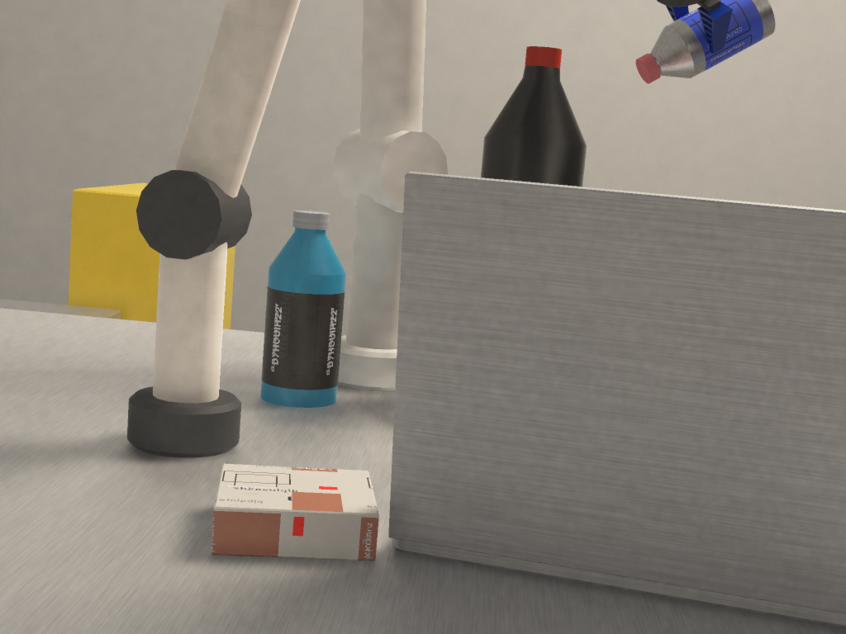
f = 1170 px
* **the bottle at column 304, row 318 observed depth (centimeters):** 95.1
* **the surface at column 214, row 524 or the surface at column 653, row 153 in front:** surface at column 214, row 524
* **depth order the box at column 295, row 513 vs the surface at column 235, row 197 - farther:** surface at column 235, row 197
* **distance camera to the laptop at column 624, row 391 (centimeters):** 58.3
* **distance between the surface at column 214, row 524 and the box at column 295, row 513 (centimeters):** 4.3
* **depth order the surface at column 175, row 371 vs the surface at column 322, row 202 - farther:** surface at column 322, row 202
